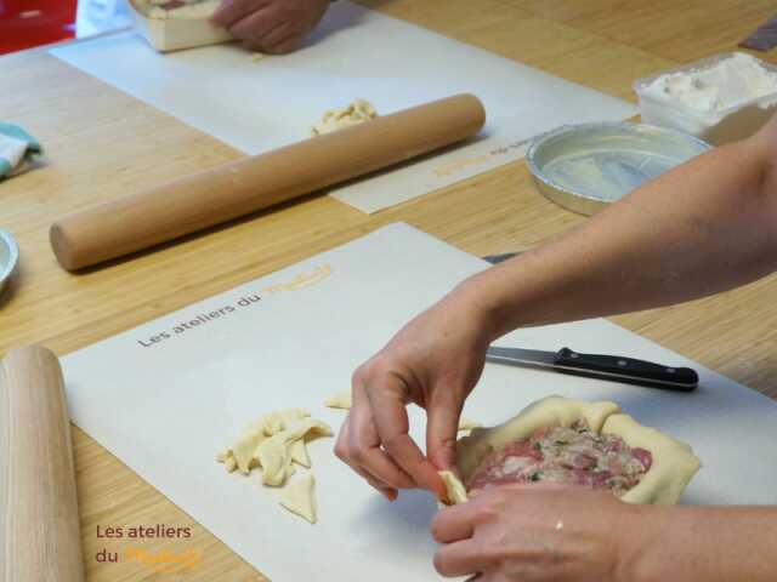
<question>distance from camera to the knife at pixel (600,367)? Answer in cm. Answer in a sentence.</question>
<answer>The range from the camera to the knife at pixel (600,367) is 137.5 cm.</answer>
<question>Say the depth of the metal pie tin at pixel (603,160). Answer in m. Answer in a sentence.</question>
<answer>The metal pie tin at pixel (603,160) sits 1.707 m from the camera.</answer>
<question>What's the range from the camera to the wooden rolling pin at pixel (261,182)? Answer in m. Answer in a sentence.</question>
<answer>From where the picture was taken, the wooden rolling pin at pixel (261,182) is about 1.596 m away.</answer>
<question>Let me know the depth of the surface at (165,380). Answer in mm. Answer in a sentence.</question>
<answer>The camera sees the surface at (165,380) at a depth of 1369 mm.</answer>
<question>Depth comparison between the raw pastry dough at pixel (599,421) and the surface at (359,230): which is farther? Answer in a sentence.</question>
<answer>Between the surface at (359,230) and the raw pastry dough at pixel (599,421), the one that lies farther from the camera is the surface at (359,230).</answer>
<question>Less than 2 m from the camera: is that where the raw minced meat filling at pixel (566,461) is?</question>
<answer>yes</answer>
